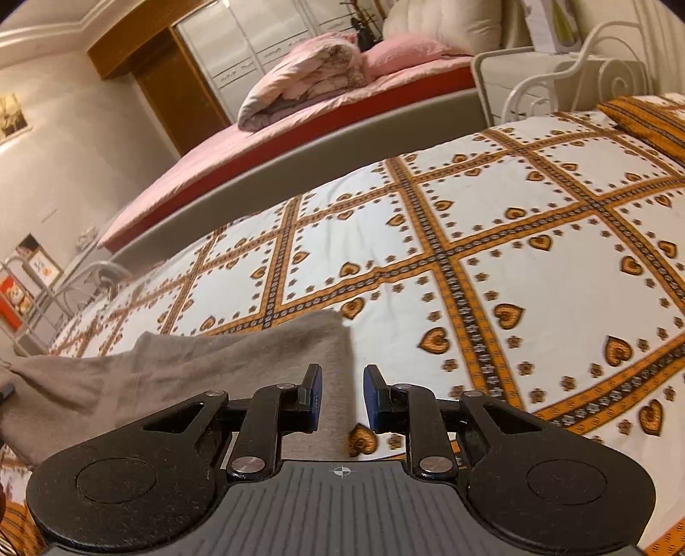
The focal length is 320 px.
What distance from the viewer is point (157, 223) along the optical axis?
1.202 metres

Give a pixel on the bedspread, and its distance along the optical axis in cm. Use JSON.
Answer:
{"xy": [535, 240], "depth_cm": 26.9}

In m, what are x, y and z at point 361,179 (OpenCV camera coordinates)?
(0.033, -0.200, 0.525)

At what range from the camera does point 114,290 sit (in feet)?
2.356

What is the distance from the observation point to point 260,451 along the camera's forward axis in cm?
6.1

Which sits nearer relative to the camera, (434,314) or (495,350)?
(495,350)

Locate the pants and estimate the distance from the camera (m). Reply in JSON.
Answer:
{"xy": [180, 368], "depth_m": 0.310}

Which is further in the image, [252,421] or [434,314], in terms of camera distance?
[434,314]

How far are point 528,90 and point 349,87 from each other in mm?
751

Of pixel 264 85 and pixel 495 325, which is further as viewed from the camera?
pixel 264 85

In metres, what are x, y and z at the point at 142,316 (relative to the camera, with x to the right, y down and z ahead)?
(-0.373, 0.039, 0.511)

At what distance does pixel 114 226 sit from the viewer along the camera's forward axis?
1.331 metres

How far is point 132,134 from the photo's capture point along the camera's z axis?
3059mm

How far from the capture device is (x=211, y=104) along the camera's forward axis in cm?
326.2

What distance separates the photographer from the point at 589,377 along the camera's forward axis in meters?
0.164

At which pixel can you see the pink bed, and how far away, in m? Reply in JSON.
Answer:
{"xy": [300, 116], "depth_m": 1.029}

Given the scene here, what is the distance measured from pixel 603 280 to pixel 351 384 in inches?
9.16

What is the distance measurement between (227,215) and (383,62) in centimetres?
87.4

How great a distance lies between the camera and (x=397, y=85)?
0.922 meters

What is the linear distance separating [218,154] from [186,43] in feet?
10.111
